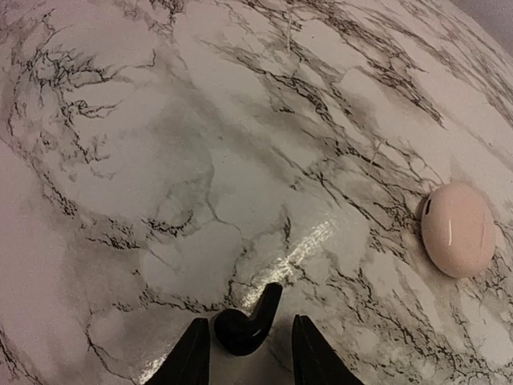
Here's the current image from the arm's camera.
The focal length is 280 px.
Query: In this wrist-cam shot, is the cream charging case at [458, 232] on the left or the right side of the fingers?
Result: right
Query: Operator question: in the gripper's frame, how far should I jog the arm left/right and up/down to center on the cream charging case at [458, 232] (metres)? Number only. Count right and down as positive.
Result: 0.098, -0.024
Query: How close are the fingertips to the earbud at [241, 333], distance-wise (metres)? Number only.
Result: 0.007
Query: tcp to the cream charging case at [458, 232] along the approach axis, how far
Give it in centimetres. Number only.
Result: 2.3
